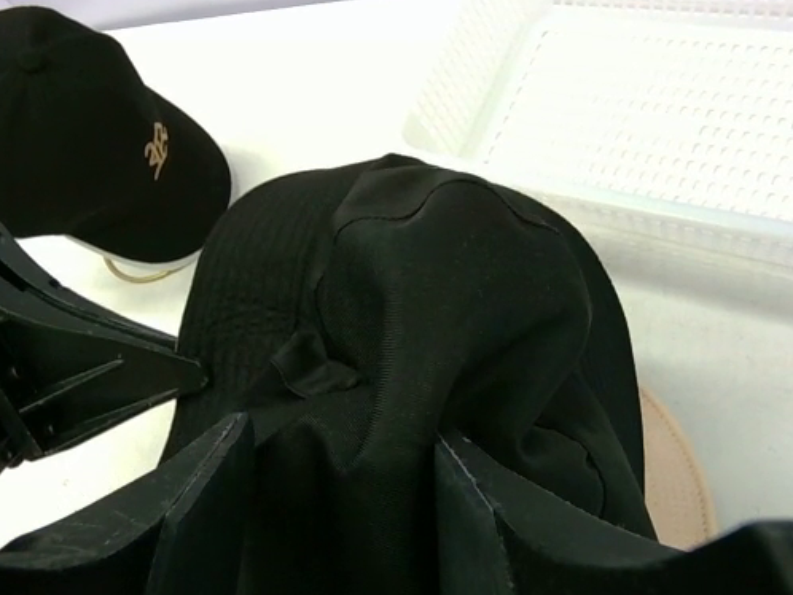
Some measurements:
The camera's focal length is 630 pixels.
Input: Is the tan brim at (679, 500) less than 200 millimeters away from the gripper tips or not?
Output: No
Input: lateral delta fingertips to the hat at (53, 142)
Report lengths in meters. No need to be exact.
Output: Left 0.20 meters
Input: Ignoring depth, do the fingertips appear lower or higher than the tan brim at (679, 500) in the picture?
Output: Higher
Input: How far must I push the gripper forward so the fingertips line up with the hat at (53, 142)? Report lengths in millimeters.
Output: About 319 millimeters
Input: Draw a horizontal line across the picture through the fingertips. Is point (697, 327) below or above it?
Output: Above
